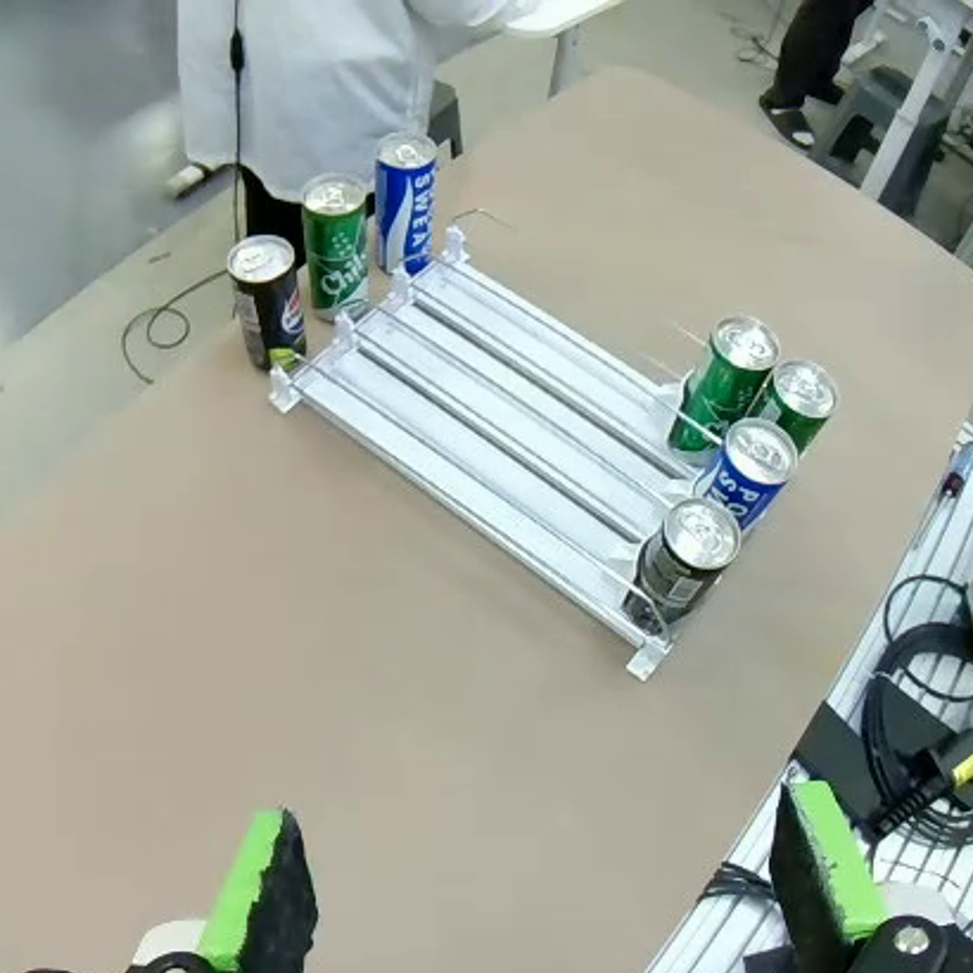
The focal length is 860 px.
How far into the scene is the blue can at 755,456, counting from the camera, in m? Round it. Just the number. 0.54
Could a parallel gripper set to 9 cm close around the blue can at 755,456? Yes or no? Yes
